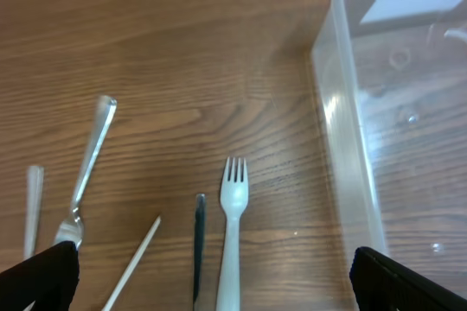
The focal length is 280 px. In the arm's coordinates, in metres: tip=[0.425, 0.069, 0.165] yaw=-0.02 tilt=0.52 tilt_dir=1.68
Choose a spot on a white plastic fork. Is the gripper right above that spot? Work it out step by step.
White plastic fork: pixel (233, 199)
Spot straight below the gripper: (228, 204)
Offset right in the image: about 0.005 m
Offset up in the image: about 0.005 m
Image right, in the arm's axes = (cos(yaw), sin(yaw)) = (cos(-0.02), sin(-0.02)) = (1.000, -0.020)
Image up, in the arm's axes = (-sin(yaw), cos(yaw)) = (0.020, 1.000)
Move = offset right * image right + offset up * image up = 0.005 * (1.000, -0.020) + 0.005 * (0.020, 1.000) = (0.005, 0.005) m
Goal = tip + move = (0.425, 0.069) + (0.005, 0.005) = (0.430, 0.074) m
Length of the move = sqrt(0.005^2 + 0.005^2) = 0.007 m
Lined up (within 0.02 m)? 0.007 < 0.02, so yes
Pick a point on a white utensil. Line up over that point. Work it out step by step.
White utensil: pixel (130, 269)
Spot straight below the gripper: (228, 204)
Offset right in the image: about -0.095 m
Offset up in the image: about -0.064 m
Image right, in the arm's axes = (cos(yaw), sin(yaw)) = (cos(-0.02), sin(-0.02)) = (1.000, -0.020)
Image up, in the arm's axes = (-sin(yaw), cos(yaw)) = (0.020, 1.000)
Move = offset right * image right + offset up * image up = -0.095 * (1.000, -0.020) + (-0.064) * (0.020, 1.000) = (-0.096, -0.062) m
Goal = tip + move = (0.425, 0.069) + (-0.096, -0.062) = (0.329, 0.007) m
Length of the move = sqrt((-0.096)^2 + (-0.062)^2) = 0.114 m
Lined up before the move (within 0.02 m)? 0.114 >= 0.02, so no
